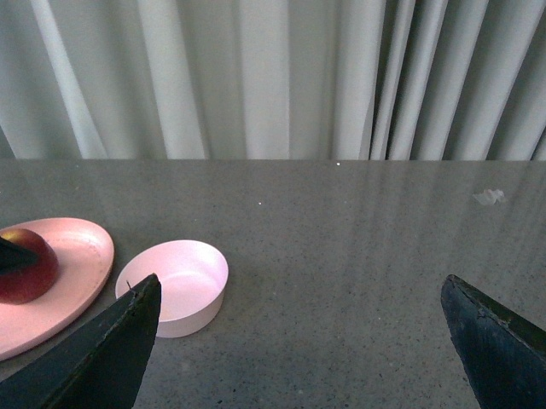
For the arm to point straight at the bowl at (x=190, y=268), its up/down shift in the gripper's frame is 213 millimeters down.
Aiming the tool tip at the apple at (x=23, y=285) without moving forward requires 286 millimeters left and 191 millimeters down.
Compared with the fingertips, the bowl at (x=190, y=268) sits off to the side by 114 millimeters left.
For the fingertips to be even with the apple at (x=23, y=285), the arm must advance 204 millimeters.
